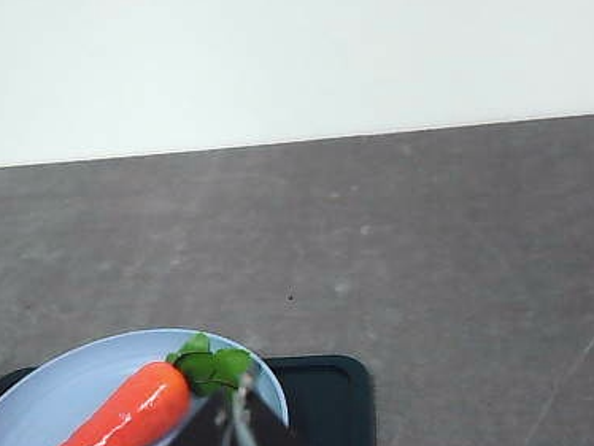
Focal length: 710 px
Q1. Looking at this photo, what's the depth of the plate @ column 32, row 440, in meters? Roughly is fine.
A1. 0.43 m

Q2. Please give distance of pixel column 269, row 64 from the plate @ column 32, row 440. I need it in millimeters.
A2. 467 mm

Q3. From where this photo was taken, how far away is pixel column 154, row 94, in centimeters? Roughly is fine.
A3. 79 cm

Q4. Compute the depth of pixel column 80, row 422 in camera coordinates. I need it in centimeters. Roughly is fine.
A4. 45 cm

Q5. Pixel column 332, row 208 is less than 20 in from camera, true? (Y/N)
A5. N

